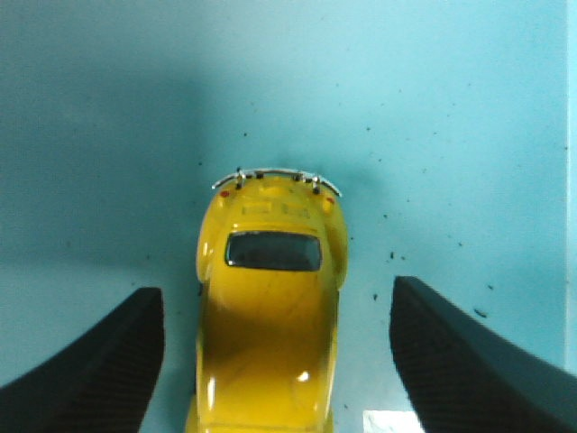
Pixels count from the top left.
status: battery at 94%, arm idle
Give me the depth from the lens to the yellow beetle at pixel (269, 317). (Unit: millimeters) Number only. 119
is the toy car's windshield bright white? no, the windshield on the toy car is dark.
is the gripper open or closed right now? it's open
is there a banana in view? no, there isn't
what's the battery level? 94%
